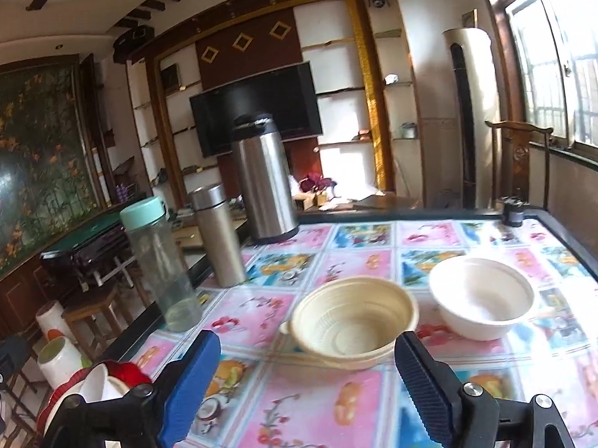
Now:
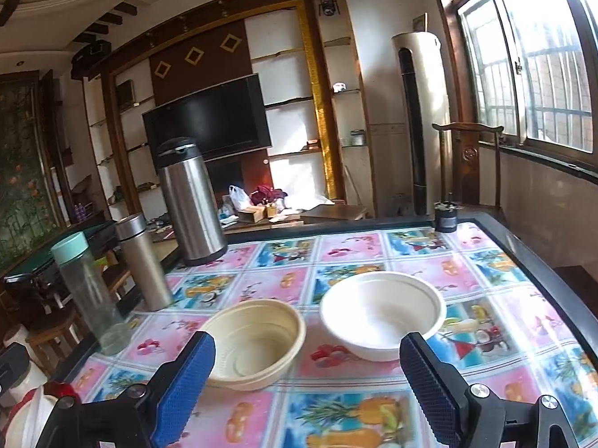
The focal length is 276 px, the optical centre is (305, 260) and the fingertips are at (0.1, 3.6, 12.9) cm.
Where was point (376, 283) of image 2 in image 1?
[473, 267]
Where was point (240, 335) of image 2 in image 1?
[338, 313]
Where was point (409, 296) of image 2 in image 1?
[501, 281]
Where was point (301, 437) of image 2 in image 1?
[417, 416]
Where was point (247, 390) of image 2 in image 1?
[354, 369]
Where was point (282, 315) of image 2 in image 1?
[385, 293]
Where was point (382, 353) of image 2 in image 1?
[495, 330]
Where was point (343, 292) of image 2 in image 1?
[446, 272]
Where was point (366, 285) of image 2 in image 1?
[466, 268]
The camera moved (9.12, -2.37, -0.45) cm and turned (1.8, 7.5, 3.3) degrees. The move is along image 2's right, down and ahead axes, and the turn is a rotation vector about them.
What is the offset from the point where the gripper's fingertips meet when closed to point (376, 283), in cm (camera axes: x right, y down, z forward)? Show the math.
Match in image 1: (473, 267)
Lens distortion: too large to triangulate
Depth ≈ 37.3 cm
Right of the camera ≈ 9.9 cm
Down from the camera ≈ 3.2 cm
Offset = (right, down, depth) − fingertips = (9.9, 3.2, 37.3) − (0.1, 3.6, 12.9) = (9.8, -0.4, 24.4) cm
Between the fingers? no
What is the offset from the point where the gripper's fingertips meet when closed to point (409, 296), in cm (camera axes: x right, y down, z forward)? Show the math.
Match in image 1: (501, 281)
Lens distortion: too large to triangulate
Depth ≈ 35.2 cm
Right of the camera ≈ 14.0 cm
Down from the camera ≈ 4.8 cm
Offset = (right, down, depth) − fingertips = (14.0, 4.8, 35.2) − (0.1, 3.6, 12.9) = (13.9, 1.2, 22.3) cm
Between the fingers? no
